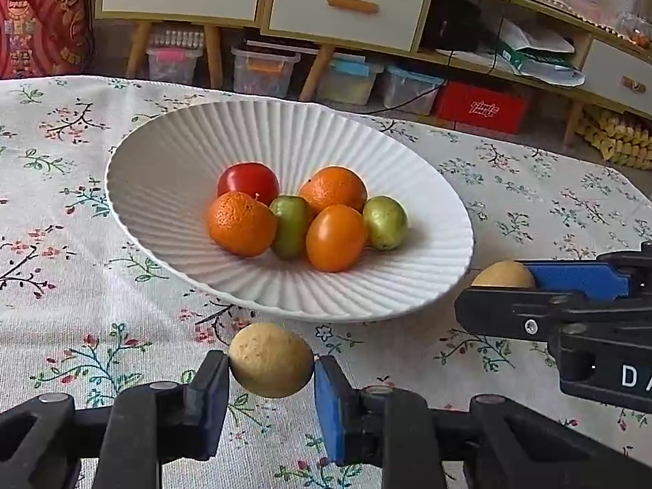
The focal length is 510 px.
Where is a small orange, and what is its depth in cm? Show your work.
Position in the image: (242, 227)
Opposite edges: (208, 208), (273, 240)
Size in the image = √((273 − 208)² + (240 − 208)²) = 72 px
Actual size ≈ 3.7 cm
Distance = focal length × actual size ÷ size in the image = 510 × 3.7 ÷ 72 = 26.2 cm
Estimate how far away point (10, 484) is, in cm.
6.1
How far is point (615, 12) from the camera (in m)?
1.235
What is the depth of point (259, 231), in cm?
25.7
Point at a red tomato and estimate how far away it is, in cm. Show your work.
Position in the image: (250, 178)
Opposite edges: (221, 175), (279, 187)
Size in the image = √((279 − 221)² + (187 − 175)²) = 59 px
Actual size ≈ 3.5 cm
Distance = focal length × actual size ÷ size in the image = 510 × 3.5 ÷ 59 = 30.3 cm
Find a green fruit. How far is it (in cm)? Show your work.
Position in the image: (386, 221)
Opposite edges: (380, 197), (393, 249)
Size in the image = √((393 − 380)² + (249 − 197)²) = 54 px
Actual size ≈ 3.0 cm
Distance = focal length × actual size ÷ size in the image = 510 × 3.0 ÷ 54 = 28.3 cm
